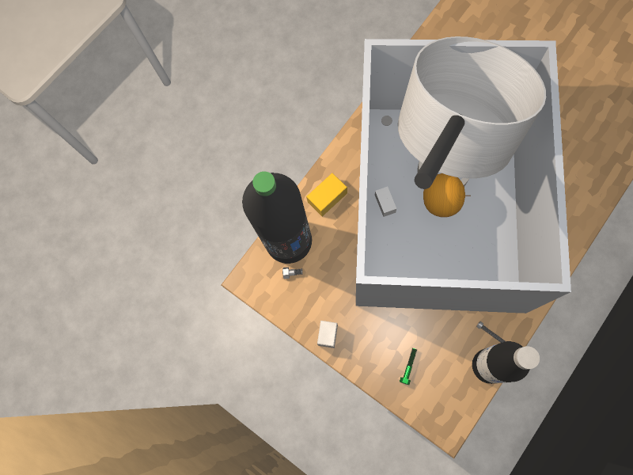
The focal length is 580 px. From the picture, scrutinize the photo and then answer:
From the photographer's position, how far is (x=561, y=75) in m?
1.138

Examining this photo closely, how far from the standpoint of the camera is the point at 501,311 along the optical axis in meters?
1.018

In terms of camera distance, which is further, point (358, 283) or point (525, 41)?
point (525, 41)

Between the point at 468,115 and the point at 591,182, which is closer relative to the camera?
the point at 468,115

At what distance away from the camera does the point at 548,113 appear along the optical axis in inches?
35.47

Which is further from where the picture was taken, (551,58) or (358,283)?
(551,58)

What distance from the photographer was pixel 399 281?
0.830 m

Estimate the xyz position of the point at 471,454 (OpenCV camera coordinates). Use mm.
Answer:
(456, 637, 1703)

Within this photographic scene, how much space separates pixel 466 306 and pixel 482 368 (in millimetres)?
109

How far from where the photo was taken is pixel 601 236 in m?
1.848

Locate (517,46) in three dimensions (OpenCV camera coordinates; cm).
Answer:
(31.6, -30.1, 91.6)

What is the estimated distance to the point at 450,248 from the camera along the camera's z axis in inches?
41.68

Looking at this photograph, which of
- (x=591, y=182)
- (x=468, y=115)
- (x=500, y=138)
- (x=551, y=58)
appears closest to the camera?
(x=500, y=138)

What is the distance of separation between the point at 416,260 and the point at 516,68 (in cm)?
36.5

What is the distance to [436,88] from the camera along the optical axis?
0.991m

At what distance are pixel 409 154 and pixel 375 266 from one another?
229 mm

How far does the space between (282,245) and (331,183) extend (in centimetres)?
18.7

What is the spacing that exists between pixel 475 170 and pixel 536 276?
0.674 ft

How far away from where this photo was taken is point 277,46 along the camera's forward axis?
210.2 centimetres

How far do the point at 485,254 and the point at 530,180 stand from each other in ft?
0.509

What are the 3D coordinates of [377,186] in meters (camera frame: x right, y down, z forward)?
(0.115, -0.097, 1.099)

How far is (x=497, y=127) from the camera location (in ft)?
2.654

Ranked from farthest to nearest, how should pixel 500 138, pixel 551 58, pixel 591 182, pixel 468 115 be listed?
pixel 591 182 > pixel 468 115 > pixel 551 58 > pixel 500 138
